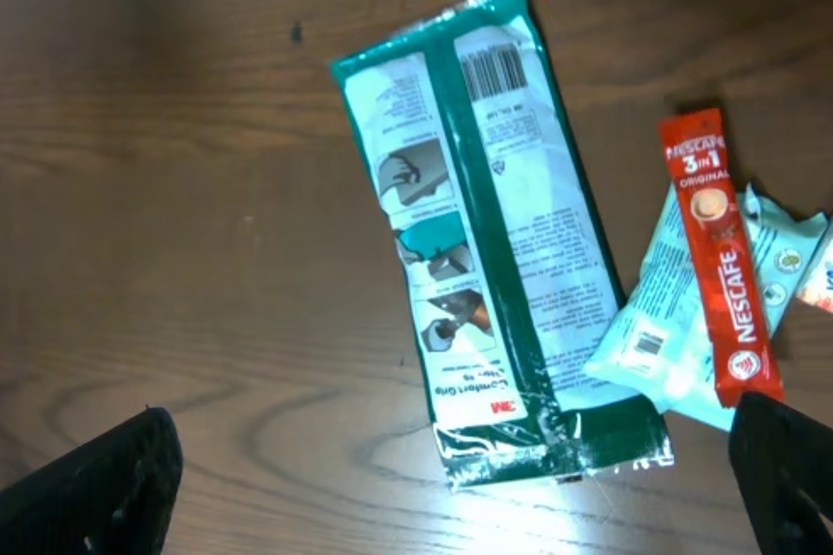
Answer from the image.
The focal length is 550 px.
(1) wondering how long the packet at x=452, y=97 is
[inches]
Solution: About 11.8 inches, I think.
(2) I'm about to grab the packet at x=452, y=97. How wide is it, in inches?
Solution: Somewhere near 4.8 inches.
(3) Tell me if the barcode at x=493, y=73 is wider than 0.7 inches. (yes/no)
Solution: yes
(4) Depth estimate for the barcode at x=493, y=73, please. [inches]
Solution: About 13.3 inches.
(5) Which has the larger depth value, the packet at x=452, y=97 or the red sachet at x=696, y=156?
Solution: The packet is further away.
